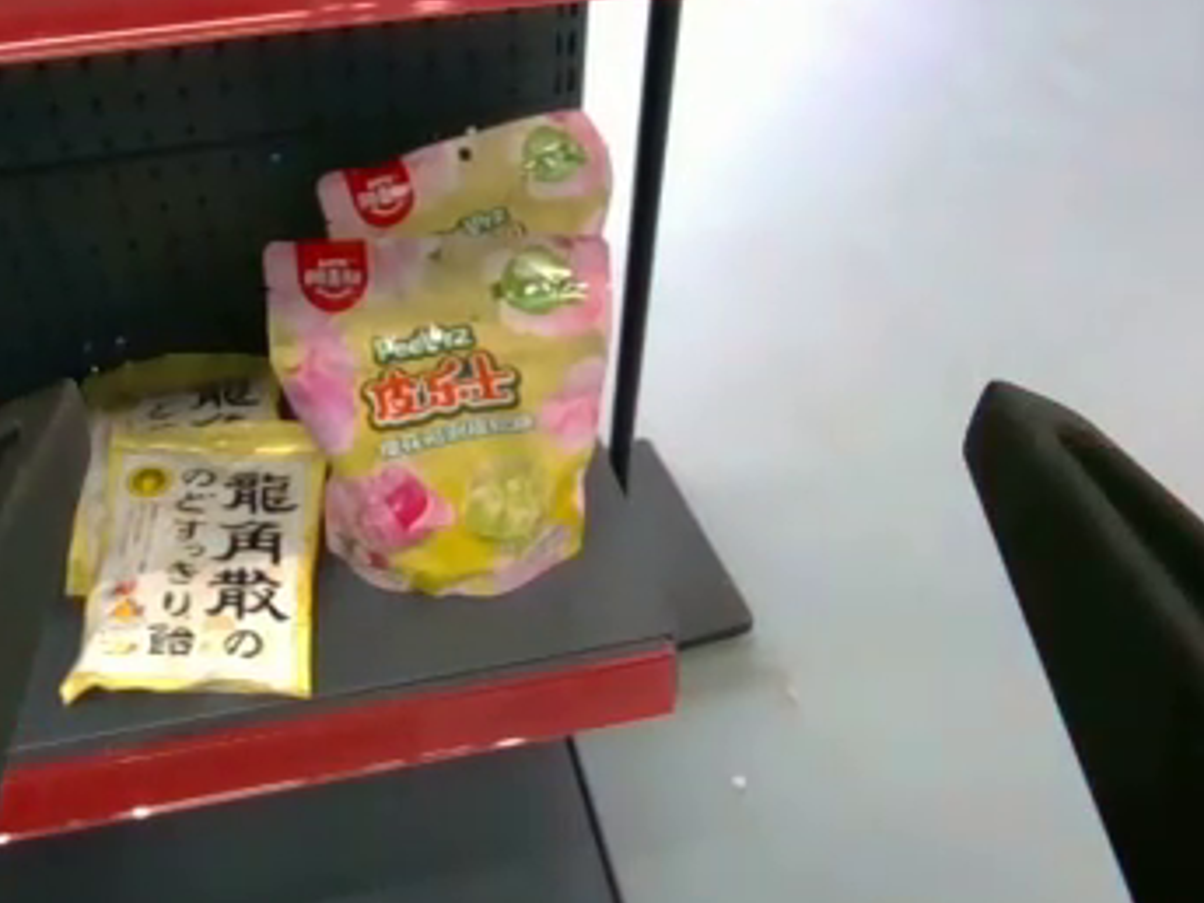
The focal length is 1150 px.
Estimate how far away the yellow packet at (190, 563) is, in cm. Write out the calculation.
Real span ≈ 11.9 cm
Endpoints: (104, 558), (314, 572)
Span in pixels = √((314 − 104)² + (572 − 558)²) = 210 px
Distance = focal length × real span ÷ span in pixels = 1150 × 11.9 ÷ 210 = 65.2 cm
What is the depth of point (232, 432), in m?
0.718
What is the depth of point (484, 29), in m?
0.683
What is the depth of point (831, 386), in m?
1.484
